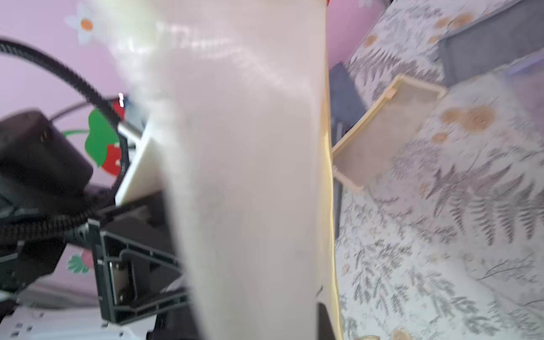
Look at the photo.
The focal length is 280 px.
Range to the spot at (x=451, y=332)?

Around 0.298 m.

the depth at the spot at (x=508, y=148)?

It's about 0.333 m away.

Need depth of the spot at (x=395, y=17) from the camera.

Around 0.631 m.

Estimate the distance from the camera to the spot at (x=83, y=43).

Somewhere near 0.555 m.

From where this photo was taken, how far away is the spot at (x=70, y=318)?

The camera is 0.429 m from the spot at (x=70, y=318).

